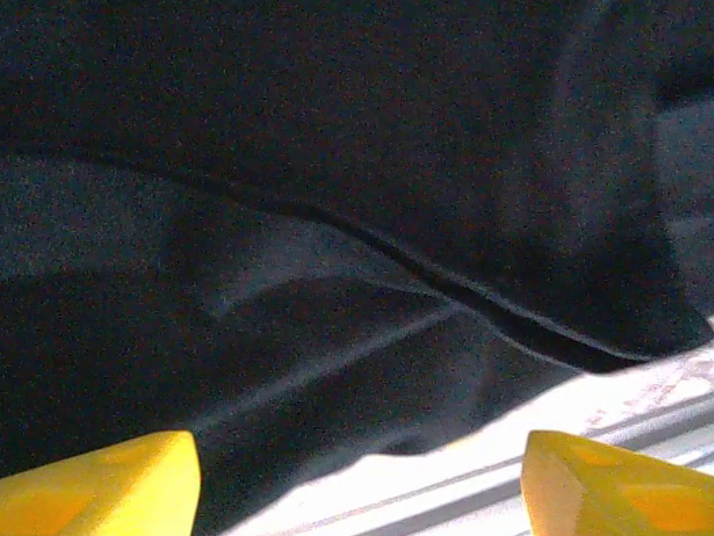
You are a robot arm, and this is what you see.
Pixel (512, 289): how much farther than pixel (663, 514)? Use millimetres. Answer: About 70 mm.
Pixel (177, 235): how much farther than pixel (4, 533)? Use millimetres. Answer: About 44 mm.
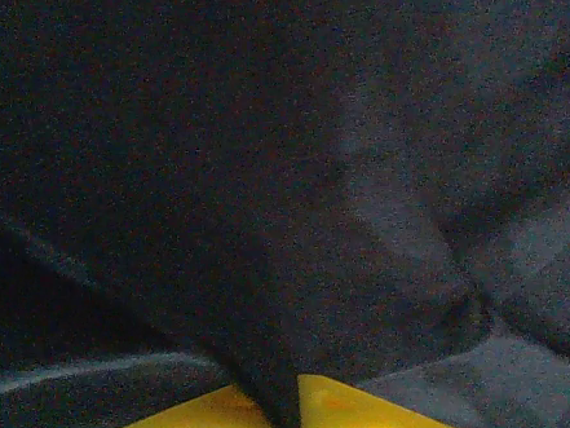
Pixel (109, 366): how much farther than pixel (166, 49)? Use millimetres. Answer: About 22 mm.
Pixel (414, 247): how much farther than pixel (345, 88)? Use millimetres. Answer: About 35 mm.
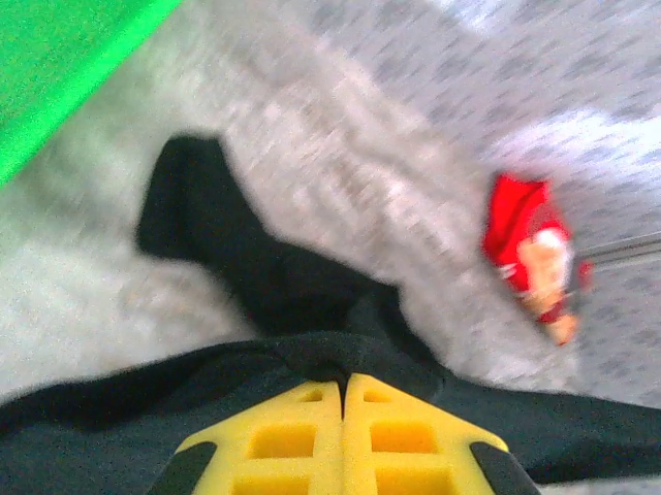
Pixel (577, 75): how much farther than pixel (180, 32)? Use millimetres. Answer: About 106 mm.
